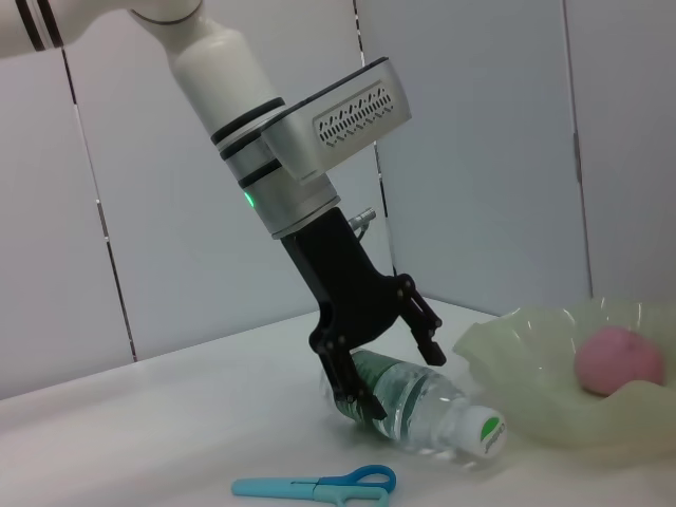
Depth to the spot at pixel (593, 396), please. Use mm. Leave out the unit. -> 532
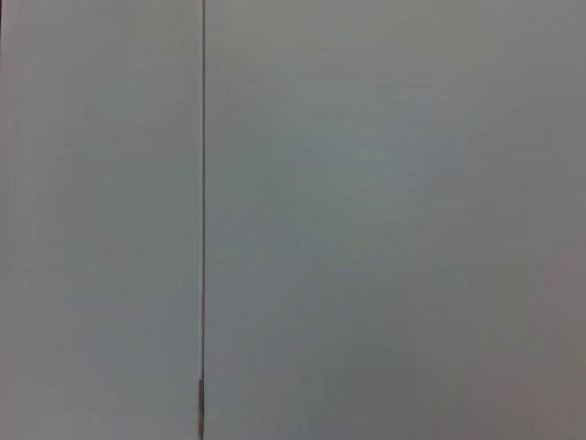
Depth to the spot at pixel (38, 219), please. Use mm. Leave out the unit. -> 642
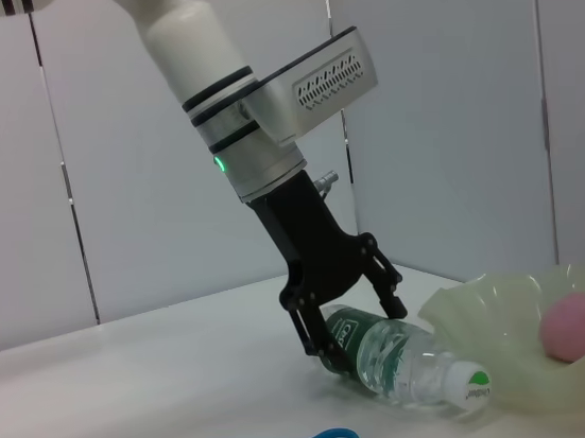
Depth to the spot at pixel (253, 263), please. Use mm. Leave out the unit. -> 945
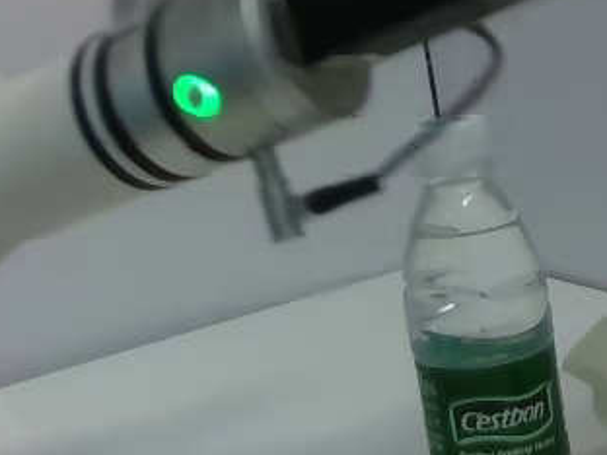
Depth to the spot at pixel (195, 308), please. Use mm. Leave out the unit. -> 930
